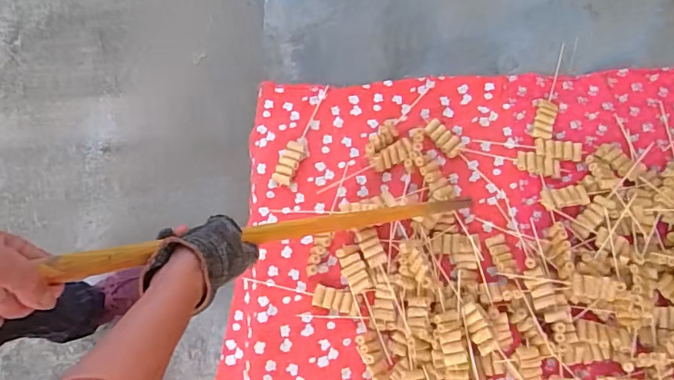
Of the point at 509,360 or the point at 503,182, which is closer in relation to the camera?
the point at 509,360

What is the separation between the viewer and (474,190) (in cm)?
98.3

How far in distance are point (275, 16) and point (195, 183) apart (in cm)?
40.0

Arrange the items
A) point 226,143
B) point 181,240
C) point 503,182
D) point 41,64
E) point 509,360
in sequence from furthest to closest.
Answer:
point 41,64 > point 226,143 > point 503,182 > point 509,360 > point 181,240

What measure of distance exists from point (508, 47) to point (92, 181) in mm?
965

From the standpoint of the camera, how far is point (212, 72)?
1.126 m

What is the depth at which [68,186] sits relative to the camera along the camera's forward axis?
114.6 centimetres

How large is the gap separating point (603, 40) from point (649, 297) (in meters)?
0.544

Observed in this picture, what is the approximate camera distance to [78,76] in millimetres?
1205

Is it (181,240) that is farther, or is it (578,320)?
(578,320)

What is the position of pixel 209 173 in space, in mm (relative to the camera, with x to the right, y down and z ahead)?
(-280, -38, 1101)

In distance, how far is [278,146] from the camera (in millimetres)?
993

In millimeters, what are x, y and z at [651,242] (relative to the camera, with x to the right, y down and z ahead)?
(591, 98, 922)

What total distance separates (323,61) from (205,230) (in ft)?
2.108

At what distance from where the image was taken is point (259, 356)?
920 mm

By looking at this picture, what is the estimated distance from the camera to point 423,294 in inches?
33.40

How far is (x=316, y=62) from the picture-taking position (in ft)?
3.405

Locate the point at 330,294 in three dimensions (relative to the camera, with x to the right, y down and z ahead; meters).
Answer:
(-0.013, 0.191, 0.916)

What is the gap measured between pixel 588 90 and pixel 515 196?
0.939 ft

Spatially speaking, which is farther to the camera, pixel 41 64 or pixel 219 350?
pixel 41 64

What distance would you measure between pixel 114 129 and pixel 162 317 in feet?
2.817

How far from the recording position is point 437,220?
3.058 feet

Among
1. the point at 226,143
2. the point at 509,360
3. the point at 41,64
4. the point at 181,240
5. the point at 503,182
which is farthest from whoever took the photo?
the point at 41,64
